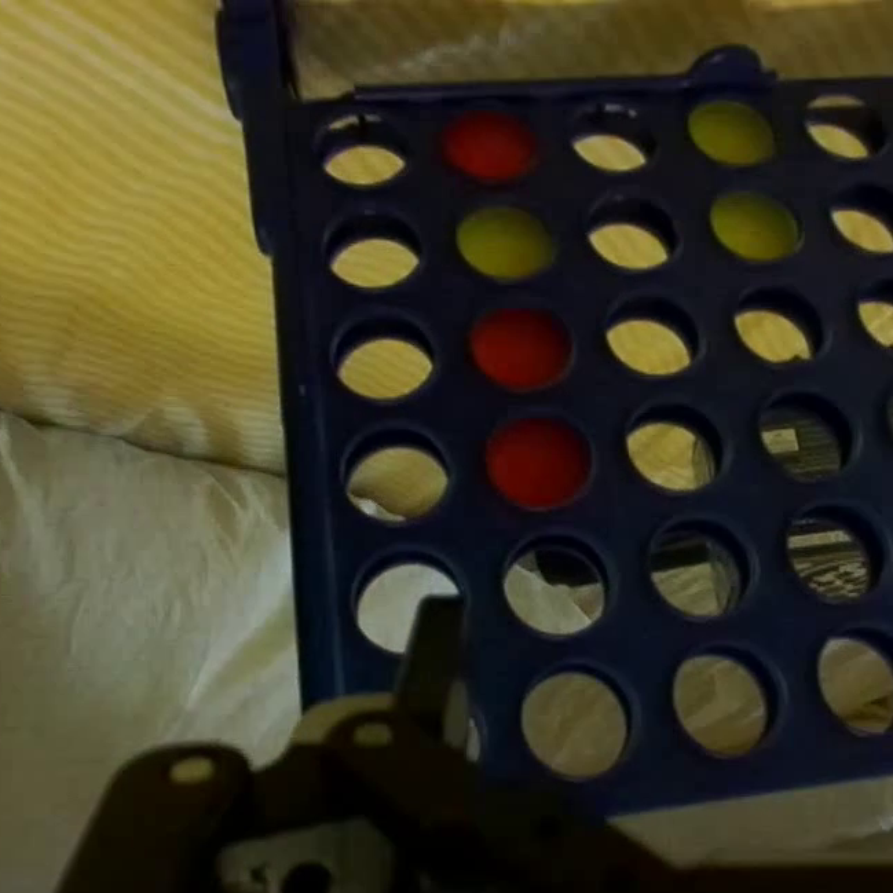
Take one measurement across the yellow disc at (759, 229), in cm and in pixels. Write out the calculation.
True size ≈ 2.5 cm
Edges: (711, 209), (797, 245)
Apparent size = √((797 − 711)² + (245 − 209)²) = 93 px
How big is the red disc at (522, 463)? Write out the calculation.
True size ≈ 2.5 cm
Edges: (486, 463), (589, 463)
Apparent size = 589 − 486 = 103 px
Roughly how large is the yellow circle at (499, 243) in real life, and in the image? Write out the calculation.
True size ≈ 2.5 cm
Edges: (457, 243), (553, 243)
Apparent size = 553 − 457 = 96 px
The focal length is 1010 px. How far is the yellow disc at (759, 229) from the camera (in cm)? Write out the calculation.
Distance from the camera = focal length × true size / apparent size = 1010 × 2.5 / 93 = 27.2 cm
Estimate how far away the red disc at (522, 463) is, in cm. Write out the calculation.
Distance from the camera = focal length × true size / apparent size = 1010 × 2.5 / 103 = 24.5 cm
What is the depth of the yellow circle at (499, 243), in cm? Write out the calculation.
Distance from the camera = focal length × true size / apparent size = 1010 × 2.5 / 96 = 26.3 cm
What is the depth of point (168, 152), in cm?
34.2
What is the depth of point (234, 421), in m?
0.508
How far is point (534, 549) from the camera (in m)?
0.241
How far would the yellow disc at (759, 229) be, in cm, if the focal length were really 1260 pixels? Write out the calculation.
Distance from the camera = focal length × true size / apparent size = 1260 × 2.5 / 93 = 33.9 cm
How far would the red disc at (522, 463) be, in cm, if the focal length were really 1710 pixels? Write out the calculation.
Distance from the camera = focal length × true size / apparent size = 1710 × 2.5 / 103 = 41.5 cm
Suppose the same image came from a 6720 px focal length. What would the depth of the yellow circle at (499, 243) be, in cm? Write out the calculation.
Distance from the camera = focal length × true size / apparent size = 6720 × 2.5 / 96 = 175.0 cm
